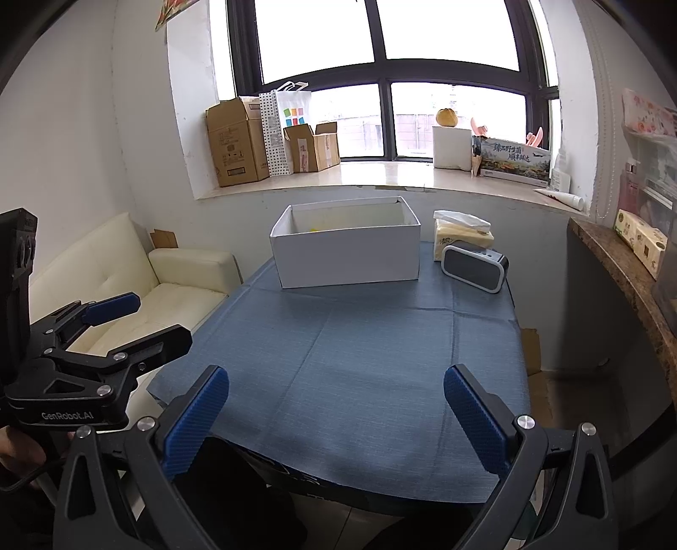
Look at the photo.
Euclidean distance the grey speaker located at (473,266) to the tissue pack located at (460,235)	87 millimeters
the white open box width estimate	281 millimeters
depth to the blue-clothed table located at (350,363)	365 millimeters
